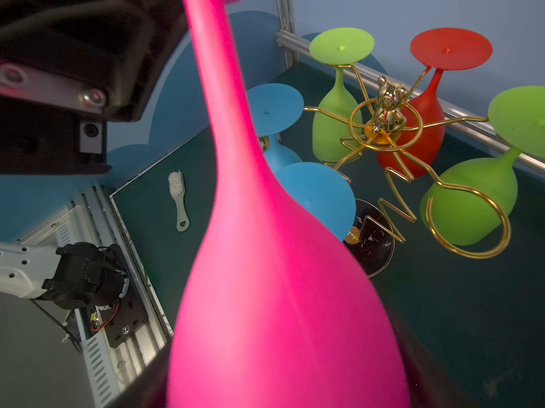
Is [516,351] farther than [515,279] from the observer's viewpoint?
No

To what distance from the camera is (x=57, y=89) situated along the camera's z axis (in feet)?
0.27

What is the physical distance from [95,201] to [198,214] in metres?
0.32

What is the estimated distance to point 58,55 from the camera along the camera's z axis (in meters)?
0.07

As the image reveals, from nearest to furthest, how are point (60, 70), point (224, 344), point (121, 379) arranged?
point (224, 344) → point (60, 70) → point (121, 379)

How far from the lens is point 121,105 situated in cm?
9.7

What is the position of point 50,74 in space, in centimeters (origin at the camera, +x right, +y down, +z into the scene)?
(-7.2, -4.0, 7.7)

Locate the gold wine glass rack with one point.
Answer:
(386,102)

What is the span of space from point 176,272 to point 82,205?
36.1 cm

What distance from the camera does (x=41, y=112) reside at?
0.09m

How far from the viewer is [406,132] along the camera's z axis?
21.4 cm

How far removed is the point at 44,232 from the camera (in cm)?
63.9

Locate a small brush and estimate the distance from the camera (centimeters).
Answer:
(177, 198), 59.2 centimeters

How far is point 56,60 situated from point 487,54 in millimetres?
324

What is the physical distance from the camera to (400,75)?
21.19 inches

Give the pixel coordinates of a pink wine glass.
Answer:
(275, 282)

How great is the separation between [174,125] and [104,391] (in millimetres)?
583

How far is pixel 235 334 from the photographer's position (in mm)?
54

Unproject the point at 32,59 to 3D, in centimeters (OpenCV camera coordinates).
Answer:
(-7.2, -4.1, 7.1)

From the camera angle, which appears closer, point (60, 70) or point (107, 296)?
point (60, 70)
